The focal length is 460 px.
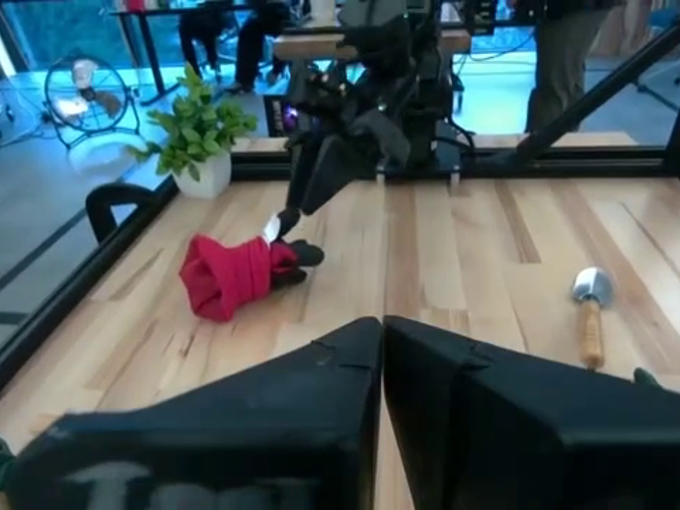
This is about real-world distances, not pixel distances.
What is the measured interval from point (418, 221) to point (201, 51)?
148.67 inches

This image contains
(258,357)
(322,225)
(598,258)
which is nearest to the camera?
(258,357)

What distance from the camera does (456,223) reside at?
578mm

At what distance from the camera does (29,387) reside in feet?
1.295

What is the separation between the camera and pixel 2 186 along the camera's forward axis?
303.8 centimetres

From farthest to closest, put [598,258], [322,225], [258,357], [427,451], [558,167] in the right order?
[558,167], [322,225], [598,258], [258,357], [427,451]

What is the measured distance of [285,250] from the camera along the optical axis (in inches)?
17.68

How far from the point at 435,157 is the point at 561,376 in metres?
0.648

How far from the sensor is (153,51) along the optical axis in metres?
3.753

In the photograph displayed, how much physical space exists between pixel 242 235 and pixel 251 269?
152 mm

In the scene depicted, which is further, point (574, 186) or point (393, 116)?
point (574, 186)

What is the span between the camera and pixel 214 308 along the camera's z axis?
44.4 centimetres

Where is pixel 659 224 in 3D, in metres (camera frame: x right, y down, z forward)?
(0.381, -0.036, 0.544)

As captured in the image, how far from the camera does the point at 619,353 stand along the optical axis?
383mm

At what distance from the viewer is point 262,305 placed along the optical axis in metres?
0.469

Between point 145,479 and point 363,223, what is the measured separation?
0.558 metres

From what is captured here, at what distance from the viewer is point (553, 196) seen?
2.030 feet

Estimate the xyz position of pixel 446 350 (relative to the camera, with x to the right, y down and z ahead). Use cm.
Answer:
(1.8, 1.6, 7.6)

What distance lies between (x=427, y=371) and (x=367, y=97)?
1.364ft

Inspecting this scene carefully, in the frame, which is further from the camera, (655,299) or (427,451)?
(655,299)

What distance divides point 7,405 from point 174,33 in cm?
399.0

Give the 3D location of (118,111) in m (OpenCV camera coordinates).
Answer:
(-1.696, -1.100, 3.497)

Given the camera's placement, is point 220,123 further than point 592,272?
Yes
